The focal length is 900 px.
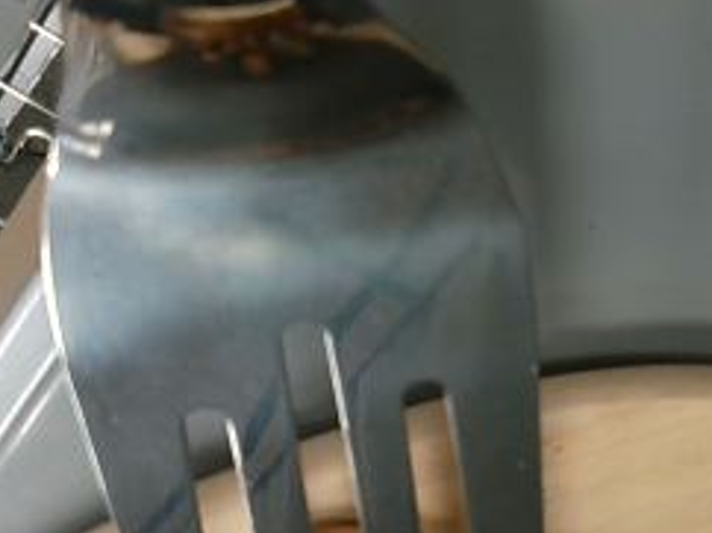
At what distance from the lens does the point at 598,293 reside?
0.443 feet

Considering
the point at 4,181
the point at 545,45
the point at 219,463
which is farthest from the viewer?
the point at 4,181

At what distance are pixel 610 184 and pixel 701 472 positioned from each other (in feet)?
0.147

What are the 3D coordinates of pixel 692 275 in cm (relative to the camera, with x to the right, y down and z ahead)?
(5.1, 0.1, 13.4)

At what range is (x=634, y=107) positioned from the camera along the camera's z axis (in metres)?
0.120

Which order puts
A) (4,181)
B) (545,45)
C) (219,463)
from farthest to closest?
(4,181) > (219,463) > (545,45)

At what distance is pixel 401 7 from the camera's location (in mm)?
112

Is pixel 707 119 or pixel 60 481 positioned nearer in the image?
pixel 707 119

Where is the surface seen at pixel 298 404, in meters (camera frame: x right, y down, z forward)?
(-0.009, 0.021, 0.138)

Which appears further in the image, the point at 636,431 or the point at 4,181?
the point at 4,181

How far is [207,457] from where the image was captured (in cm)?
13.9

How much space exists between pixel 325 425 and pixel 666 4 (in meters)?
0.078

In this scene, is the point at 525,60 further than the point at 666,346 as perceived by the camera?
No

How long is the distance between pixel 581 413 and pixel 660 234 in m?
0.029

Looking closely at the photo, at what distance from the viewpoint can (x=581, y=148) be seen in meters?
0.123

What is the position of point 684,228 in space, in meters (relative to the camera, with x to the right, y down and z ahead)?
(0.048, -0.006, 0.130)

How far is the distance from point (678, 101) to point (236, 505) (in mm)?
84

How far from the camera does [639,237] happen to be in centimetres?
13.0

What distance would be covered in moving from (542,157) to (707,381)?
4.0cm

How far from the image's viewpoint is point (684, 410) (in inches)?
4.94

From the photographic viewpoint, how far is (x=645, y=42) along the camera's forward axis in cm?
11.6

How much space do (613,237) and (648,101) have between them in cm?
2.1

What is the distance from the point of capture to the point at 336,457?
130mm
